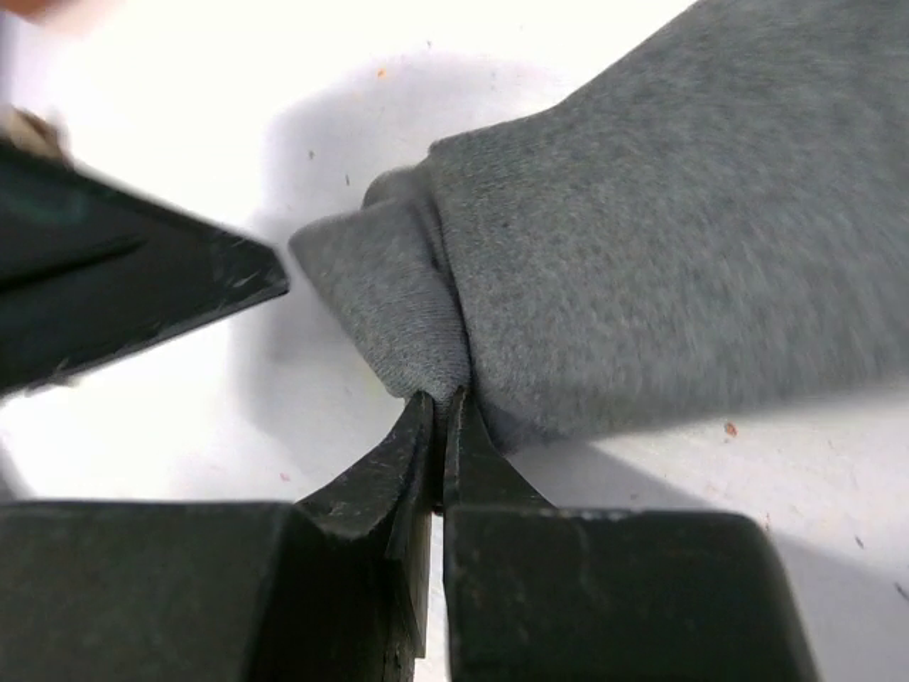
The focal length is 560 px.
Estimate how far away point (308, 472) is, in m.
0.21
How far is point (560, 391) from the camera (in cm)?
13.7
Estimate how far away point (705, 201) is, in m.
0.12
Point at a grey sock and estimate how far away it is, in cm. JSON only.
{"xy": [676, 245], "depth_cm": 12.2}
